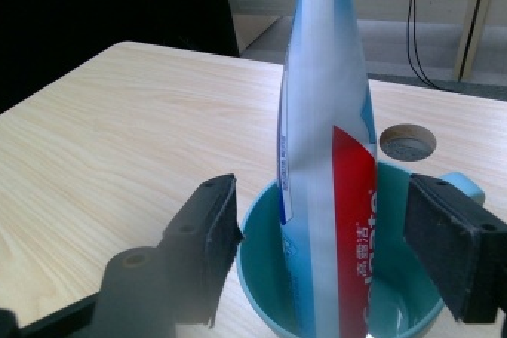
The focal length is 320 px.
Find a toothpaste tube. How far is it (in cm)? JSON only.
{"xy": [326, 137], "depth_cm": 12.3}
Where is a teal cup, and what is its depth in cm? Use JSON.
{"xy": [405, 301], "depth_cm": 18.9}
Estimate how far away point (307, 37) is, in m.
0.110
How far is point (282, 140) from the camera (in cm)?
12.9
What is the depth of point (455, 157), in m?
0.270
